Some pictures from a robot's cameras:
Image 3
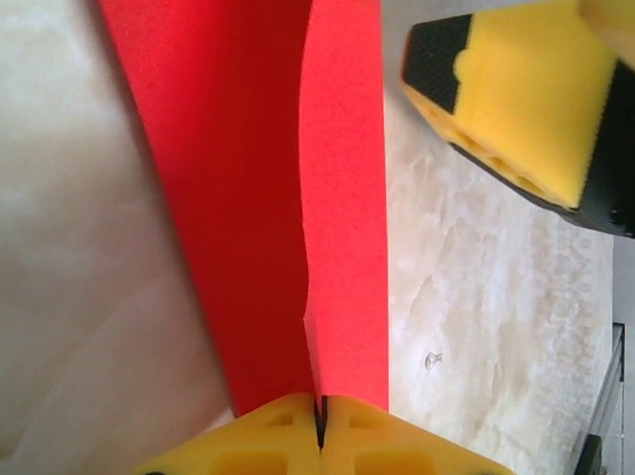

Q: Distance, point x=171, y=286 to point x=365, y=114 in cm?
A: Just about 7 cm.
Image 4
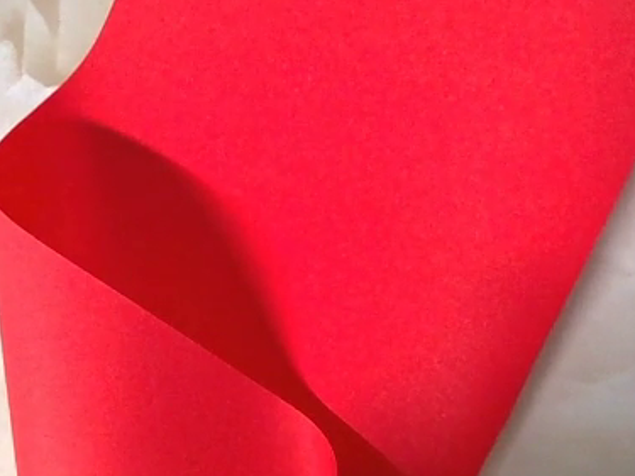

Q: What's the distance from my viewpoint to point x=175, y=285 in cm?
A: The camera is 10 cm from point x=175, y=285.
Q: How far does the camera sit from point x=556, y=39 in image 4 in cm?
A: Roughly 9 cm from the viewpoint.
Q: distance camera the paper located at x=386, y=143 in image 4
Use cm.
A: Close to 10 cm.
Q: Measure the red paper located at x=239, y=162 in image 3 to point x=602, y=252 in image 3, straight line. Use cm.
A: Somewhere around 48 cm.
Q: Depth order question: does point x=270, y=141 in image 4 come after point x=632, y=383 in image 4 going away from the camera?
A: Yes.
